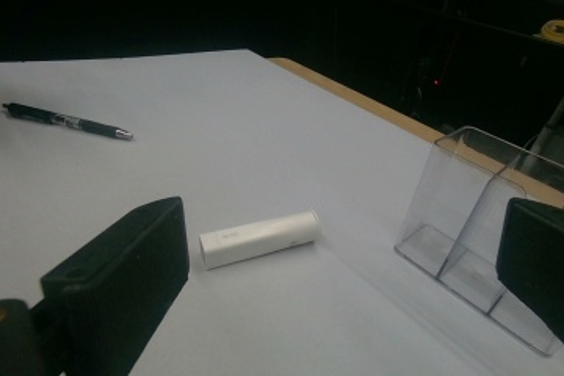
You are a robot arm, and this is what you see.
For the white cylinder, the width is 2 centimeters.
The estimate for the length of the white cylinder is 9 centimeters.
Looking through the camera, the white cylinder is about 24 centimeters away.
